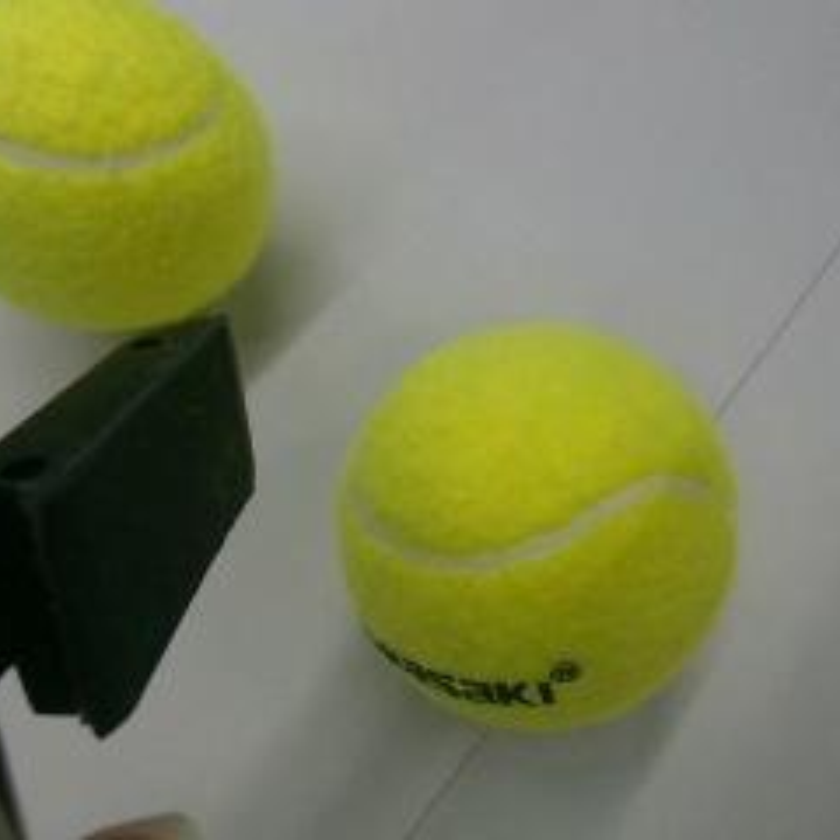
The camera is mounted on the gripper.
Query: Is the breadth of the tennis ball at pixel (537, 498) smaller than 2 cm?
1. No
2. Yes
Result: 1.
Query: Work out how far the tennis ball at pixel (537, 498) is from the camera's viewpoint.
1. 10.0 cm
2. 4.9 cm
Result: 1.
